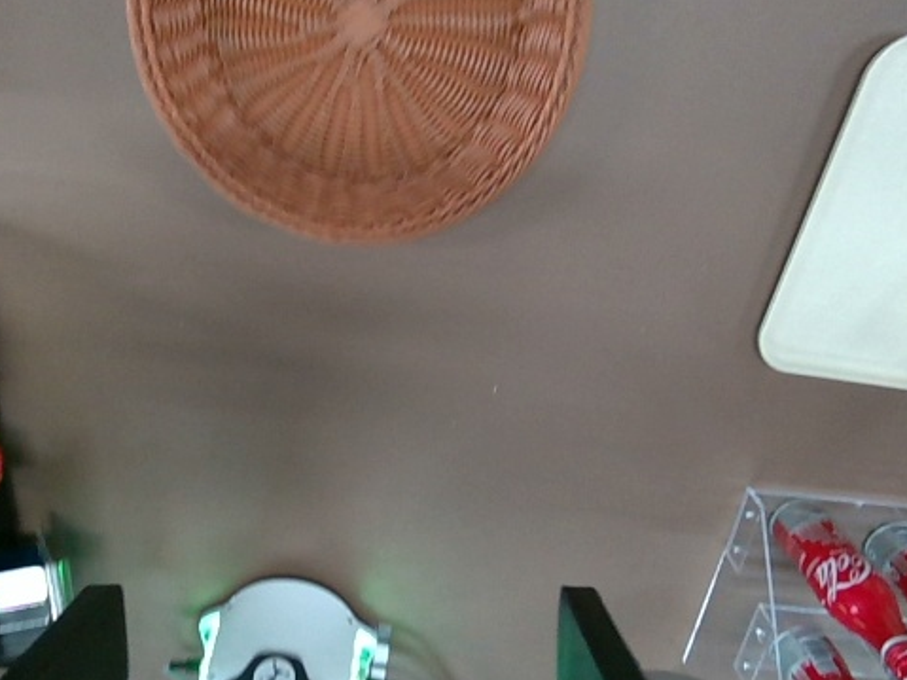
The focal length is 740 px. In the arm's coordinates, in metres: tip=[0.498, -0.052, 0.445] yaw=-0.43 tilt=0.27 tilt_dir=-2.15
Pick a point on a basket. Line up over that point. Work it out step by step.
Basket: at (362, 63)
Going straight down, the gripper lands at: (404, 194)
Error right in the image ≈ -0.029 m
Error up in the image ≈ 0.089 m
Image right, in the arm's axes = (cos(yaw), sin(yaw)) = (cos(-0.43), sin(-0.43)) = (0.909, -0.417)
Image up, in the arm's axes = (-sin(yaw), cos(yaw)) = (0.417, 0.909)
Move = error right × image right + error up × image up = -0.029 × (0.909, -0.417) + 0.089 × (0.417, 0.909) = (0.011, 0.093) m
Target = tip + move = (0.498, -0.052) + (0.011, 0.093) = (0.509, 0.041) m
Length of the move = √(0.011² + 0.093²) = 0.094 m
Already lined up (within 0.02 m)? 0.094 ≥ 0.02, so no
